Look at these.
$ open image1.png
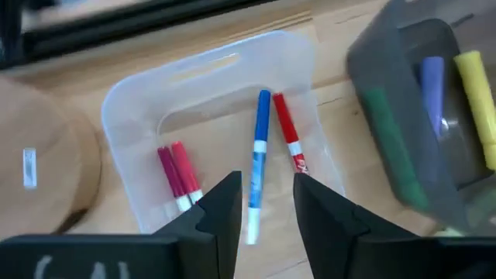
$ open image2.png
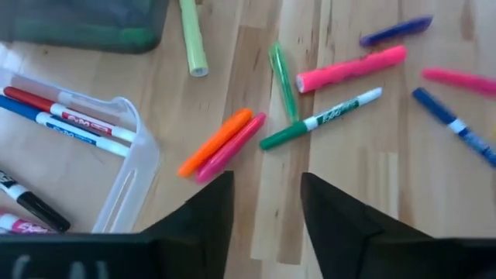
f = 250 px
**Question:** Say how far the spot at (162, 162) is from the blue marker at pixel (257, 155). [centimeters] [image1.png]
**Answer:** Around 8.4 centimeters, point to point.

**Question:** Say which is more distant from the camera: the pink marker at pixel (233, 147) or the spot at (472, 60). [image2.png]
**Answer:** It's the spot at (472, 60).

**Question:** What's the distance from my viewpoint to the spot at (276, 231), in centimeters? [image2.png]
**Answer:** Depth: 22.3 centimeters.

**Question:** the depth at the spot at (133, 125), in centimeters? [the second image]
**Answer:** I'd say 23.9 centimeters.

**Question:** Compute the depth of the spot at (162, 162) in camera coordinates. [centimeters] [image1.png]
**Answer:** Its depth is about 22.2 centimeters.

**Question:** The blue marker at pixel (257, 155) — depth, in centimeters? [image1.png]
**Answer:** 22.5 centimeters.

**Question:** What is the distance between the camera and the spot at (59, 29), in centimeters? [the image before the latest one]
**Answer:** Maybe 21.3 centimeters.

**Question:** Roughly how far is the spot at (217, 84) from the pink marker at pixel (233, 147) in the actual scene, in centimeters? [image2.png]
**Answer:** Looks like 6.9 centimeters.

